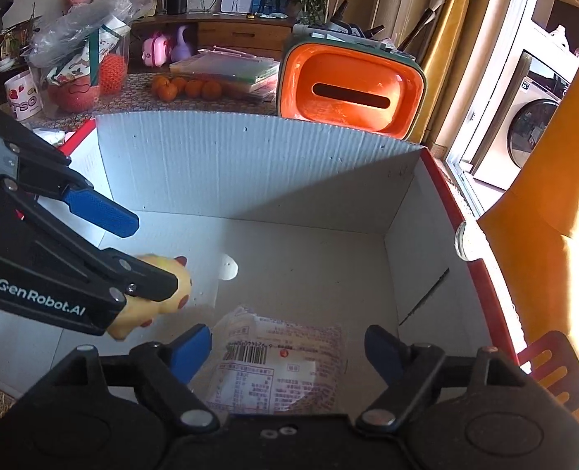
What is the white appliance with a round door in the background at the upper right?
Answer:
A washing machine or dryer
which is deeper the spot at [481, 86] or the spot at [270, 16]
Answer:
The spot at [270, 16] is further.
Of the spot at [441, 243] and the spot at [240, 350], which one is farther from the camera?
Answer:
The spot at [441, 243], I'd say.
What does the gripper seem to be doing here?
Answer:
Picking up or placing a toy in a box
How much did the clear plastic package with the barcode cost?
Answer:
I can't tell what the package cost from this photo.
Measure the straight-line distance from the open white cardboard box @ [254, 162] to the orange-and-green tissue holder @ [349, 87].
Answer:
Approximately 19.4 cm.
closest to cam between the open white cardboard box @ [254, 162] and the orange-and-green tissue holder @ [349, 87]?
Answer:
Pretty sure it's the open white cardboard box.
